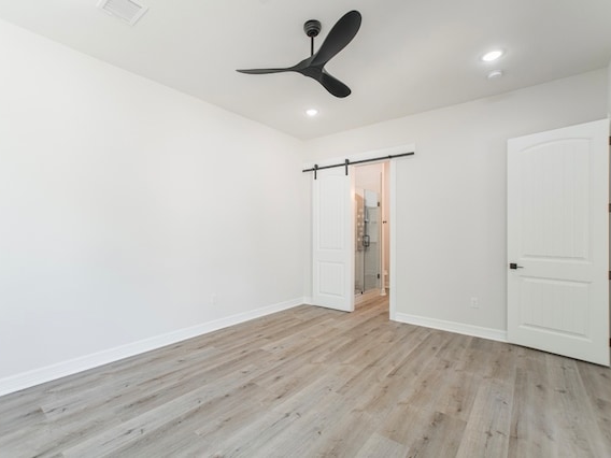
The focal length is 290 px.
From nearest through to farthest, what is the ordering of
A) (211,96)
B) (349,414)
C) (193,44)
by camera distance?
(349,414) → (193,44) → (211,96)

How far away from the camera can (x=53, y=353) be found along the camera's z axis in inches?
96.8

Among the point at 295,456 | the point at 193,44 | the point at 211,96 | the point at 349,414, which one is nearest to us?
the point at 295,456

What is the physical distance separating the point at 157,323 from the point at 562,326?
429 centimetres

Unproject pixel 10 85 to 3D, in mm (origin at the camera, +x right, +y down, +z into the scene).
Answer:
(-2426, -1180, 2283)

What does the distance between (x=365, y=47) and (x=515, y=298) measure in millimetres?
3116

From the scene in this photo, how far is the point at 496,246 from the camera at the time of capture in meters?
3.60

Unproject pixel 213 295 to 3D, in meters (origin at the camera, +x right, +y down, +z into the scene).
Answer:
(-1.21, 0.87, 3.76)

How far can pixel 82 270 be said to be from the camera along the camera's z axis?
264 cm

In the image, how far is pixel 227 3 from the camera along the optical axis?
2125 mm

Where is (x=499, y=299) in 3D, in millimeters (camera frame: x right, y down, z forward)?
(2302, 837, 3561)

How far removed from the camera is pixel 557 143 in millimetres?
3130

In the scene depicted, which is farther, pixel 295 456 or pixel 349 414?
pixel 349 414

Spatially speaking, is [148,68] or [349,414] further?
[148,68]

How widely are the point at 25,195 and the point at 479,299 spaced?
4828 mm

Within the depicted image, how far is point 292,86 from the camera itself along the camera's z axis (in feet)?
10.8

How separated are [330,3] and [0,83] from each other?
106 inches

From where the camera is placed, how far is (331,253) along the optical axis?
496 centimetres

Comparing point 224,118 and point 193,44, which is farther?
point 224,118

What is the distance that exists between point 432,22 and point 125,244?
3.44 metres

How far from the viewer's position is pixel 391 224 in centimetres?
433

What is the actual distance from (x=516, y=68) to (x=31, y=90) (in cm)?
453

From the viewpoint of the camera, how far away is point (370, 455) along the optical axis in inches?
66.5
